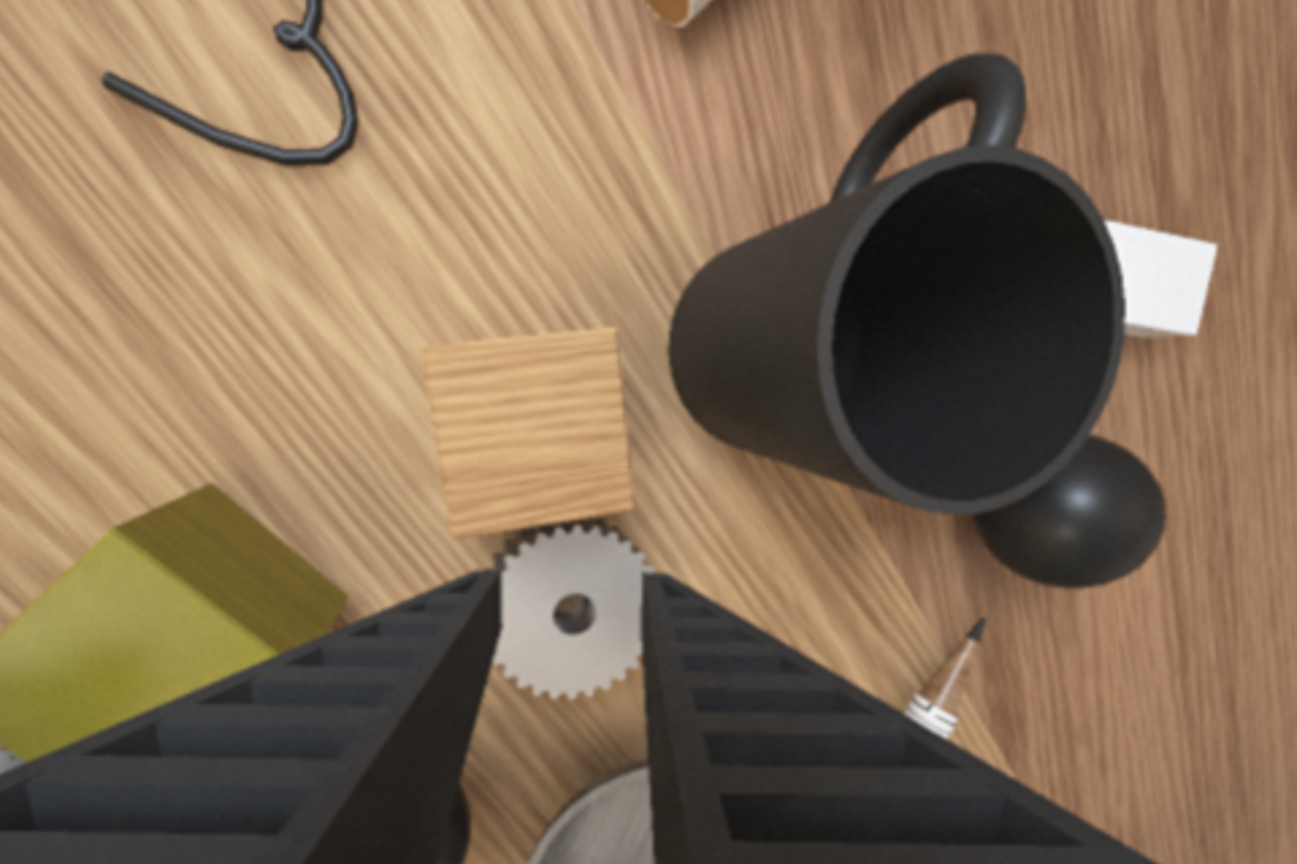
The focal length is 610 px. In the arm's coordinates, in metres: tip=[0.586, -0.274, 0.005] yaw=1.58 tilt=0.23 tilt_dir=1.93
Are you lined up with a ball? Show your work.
Ball: at (1081, 521)
Going straight down, the gripper lands at: (533, 504)
Gap right in the image: about 0.170 m
Gap up in the image: about 0.001 m
Image right, in the arm's axes = (cos(yaw), sin(yaw)) = (cos(1.58), sin(1.58)) = (-0.009, 1.000)
Image up, in the arm's axes = (-sin(yaw), cos(yaw)) = (-1.000, -0.009)
Move = gap right * image right + gap up * image up = 0.170 * (-0.009, 1.000) + 0.001 * (-1.000, -0.009) = (-0.003, 0.170) m
New position = tip + move = (0.586, -0.274) + (-0.003, 0.170) = (0.583, -0.104) m
Length of the move = sqrt((-0.003)^2 + 0.170^2) = 0.170 m
Lined up (within 0.02 m)? 0.170 >= 0.02, so no
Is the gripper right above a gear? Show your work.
Gear: at (583, 629)
Going straight down, the gripper lands at: (533, 504)
Gap right in the image: about 0.015 m
Gap up in the image: about -0.038 m
Image right, in the arm's axes = (cos(yaw), sin(yaw)) = (cos(1.58), sin(1.58)) = (-0.009, 1.000)
Image up, in the arm's axes = (-sin(yaw), cos(yaw)) = (-1.000, -0.009)
Move = gap right * image right + gap up * image up = 0.015 * (-0.009, 1.000) + (-0.038) * (-1.000, -0.009) = (0.038, 0.015) m
New position = tip + move = (0.586, -0.274) + (0.038, 0.015) = (0.624, -0.259) m
Length of the move = sqrt(0.038^2 + 0.015^2) = 0.041 m
Lined up (within 0.02 m)? 0.041 >= 0.02, so no
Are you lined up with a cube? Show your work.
Cube: at (529, 429)
Going straight down, the gripper lands at: (533, 504)
Gap right in the image: about -0.006 m
Gap up in the image: about 0.031 m
Image right, in the arm's axes = (cos(yaw), sin(yaw)) = (cos(1.58), sin(1.58)) = (-0.009, 1.000)
Image up, in the arm's axes = (-sin(yaw), cos(yaw)) = (-1.000, -0.009)
Move = gap right * image right + gap up * image up = -0.006 * (-0.009, 1.000) + 0.031 * (-1.000, -0.009) = (-0.031, -0.006) m
New position = tip + move = (0.586, -0.274) + (-0.031, -0.006) = (0.555, -0.280) m
Length of the move = sqrt((-0.031)^2 + (-0.006)^2) = 0.032 m
Lined up (within 0.02 m)? 0.032 >= 0.02, so no
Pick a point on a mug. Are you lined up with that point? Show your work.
Mug: at (921, 318)
Going straight down, the gripper lands at: (533, 504)
Gap right in the image: about 0.115 m
Gap up in the image: about 0.064 m
Image right, in the arm's axes = (cos(yaw), sin(yaw)) = (cos(1.58), sin(1.58)) = (-0.009, 1.000)
Image up, in the arm's axes = (-sin(yaw), cos(yaw)) = (-1.000, -0.009)
Move = gap right * image right + gap up * image up = 0.115 * (-0.009, 1.000) + 0.064 * (-1.000, -0.009) = (-0.065, 0.114) m
New position = tip + move = (0.586, -0.274) + (-0.065, 0.114) = (0.521, -0.160) m
Length of the move = sqrt((-0.065)^2 + 0.114^2) = 0.131 m
Lined up (within 0.02 m)? 0.131 >= 0.02, so no
